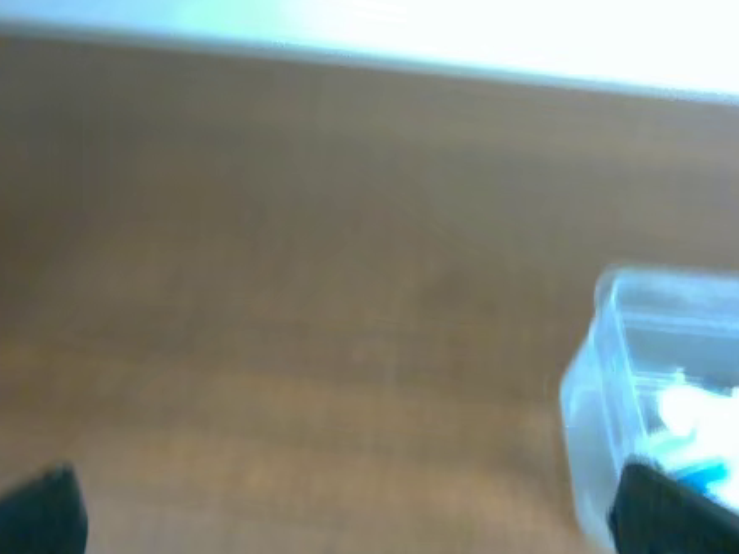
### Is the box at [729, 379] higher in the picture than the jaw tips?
yes

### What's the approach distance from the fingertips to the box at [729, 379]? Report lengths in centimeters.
22.9 cm

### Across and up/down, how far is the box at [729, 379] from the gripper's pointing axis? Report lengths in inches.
right by 9.7 in; down by 5.3 in

